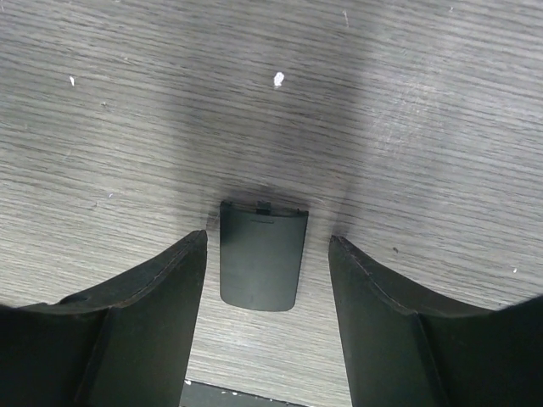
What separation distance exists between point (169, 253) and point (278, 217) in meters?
0.047

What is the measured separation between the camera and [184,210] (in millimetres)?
151

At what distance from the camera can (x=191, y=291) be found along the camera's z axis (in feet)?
0.404

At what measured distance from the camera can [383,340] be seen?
7.7 centimetres

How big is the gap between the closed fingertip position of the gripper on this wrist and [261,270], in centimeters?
1.3

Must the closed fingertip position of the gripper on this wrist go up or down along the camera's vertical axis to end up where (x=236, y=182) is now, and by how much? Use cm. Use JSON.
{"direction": "up", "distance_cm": 2.7}

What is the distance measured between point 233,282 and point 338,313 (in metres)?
0.053

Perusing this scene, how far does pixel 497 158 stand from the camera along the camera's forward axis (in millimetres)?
125

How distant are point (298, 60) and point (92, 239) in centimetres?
13.0

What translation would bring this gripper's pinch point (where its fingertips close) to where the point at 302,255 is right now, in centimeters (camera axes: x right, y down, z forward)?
(1.7, 0.7, 0.7)

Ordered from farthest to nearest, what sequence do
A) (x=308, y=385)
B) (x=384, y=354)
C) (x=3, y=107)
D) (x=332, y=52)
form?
1. (x=308, y=385)
2. (x=3, y=107)
3. (x=332, y=52)
4. (x=384, y=354)

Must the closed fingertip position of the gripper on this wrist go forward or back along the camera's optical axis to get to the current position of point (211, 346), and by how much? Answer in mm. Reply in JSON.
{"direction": "forward", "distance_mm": 44}

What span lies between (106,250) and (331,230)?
112 millimetres

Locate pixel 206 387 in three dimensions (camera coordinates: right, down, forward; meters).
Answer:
(-0.043, 0.119, 0.212)

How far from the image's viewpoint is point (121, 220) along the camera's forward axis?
157 mm

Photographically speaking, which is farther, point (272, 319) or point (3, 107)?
point (272, 319)

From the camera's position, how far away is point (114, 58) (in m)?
0.122

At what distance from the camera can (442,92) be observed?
0.117 meters

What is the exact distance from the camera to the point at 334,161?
13.3 cm

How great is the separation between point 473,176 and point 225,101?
101mm

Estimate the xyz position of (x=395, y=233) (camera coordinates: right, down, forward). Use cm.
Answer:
(5.4, 1.3, 14.5)

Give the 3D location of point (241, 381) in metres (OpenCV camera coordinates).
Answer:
(-0.020, 0.112, 0.206)

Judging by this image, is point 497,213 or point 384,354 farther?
point 497,213

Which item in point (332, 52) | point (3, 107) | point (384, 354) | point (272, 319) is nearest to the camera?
point (384, 354)

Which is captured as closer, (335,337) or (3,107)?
(3,107)

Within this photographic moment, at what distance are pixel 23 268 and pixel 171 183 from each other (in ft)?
0.352

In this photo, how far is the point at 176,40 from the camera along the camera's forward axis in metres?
0.118
